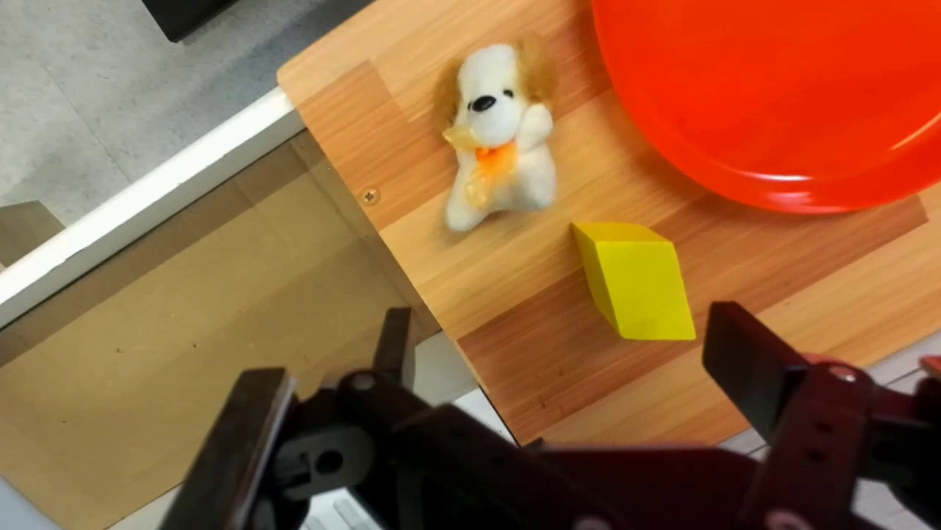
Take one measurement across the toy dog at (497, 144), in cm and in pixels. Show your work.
Real span ≈ 5.8 cm
Edges: (491, 45), (501, 210)
Span in the image = √((501 - 491)² + (210 - 45)²) = 165 px
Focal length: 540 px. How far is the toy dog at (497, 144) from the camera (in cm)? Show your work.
Depth = focal length × real span / span in the image = 540 × 5.8 / 165 = 19.0 cm
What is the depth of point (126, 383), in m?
0.361
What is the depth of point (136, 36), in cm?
75.4
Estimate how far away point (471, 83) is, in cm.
19.1
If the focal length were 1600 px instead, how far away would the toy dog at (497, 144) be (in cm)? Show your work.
Depth = focal length × real span / span in the image = 1600 × 5.8 / 165 = 56.2 cm
